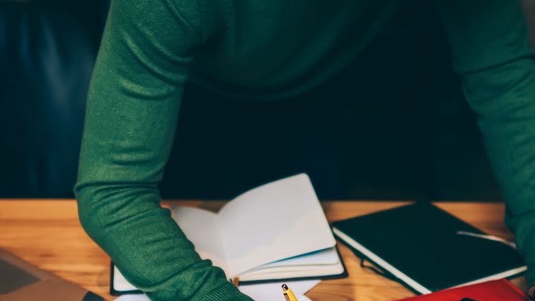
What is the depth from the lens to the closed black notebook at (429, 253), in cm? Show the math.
Edges: (332, 224), (526, 269)
True size across the view ≈ 30.9 cm
Size in the image = sqrt((526 - 332)^2 + (269 - 224)^2) = 199 px
Focal length ≈ 770 px
Distance from the camera = focal length * true size / size in the image = 770 * 30.9 / 199 = 119.6 cm
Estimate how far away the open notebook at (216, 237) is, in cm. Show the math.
Edges: (112, 270), (325, 213)
True size across the view ≈ 33.6 cm
Size in the image = sqrt((325 - 112)^2 + (270 - 213)^2) = 220 px
Distance from the camera = focal length * true size / size in the image = 770 * 33.6 / 220 = 117.6 cm
